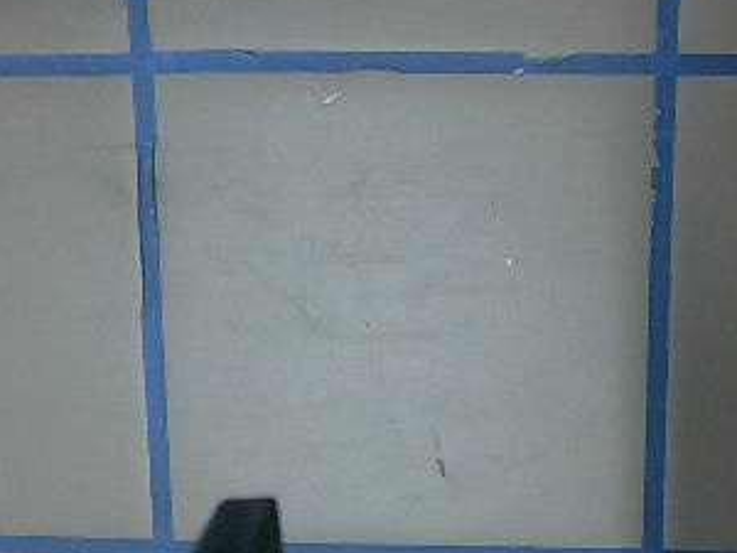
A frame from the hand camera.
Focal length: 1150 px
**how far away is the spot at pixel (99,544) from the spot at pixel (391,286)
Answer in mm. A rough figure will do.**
Estimated: 197 mm.

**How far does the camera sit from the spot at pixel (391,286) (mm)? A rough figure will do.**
545 mm.

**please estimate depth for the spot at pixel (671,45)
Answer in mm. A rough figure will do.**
Maybe 499 mm.

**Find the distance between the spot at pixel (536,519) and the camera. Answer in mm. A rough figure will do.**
Maybe 555 mm.

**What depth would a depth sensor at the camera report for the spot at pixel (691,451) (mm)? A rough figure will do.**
Close to 534 mm.

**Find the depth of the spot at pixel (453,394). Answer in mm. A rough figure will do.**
550 mm, roughly.

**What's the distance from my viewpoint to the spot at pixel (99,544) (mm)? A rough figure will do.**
About 597 mm from the camera.

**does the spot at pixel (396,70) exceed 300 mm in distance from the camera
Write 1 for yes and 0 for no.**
1

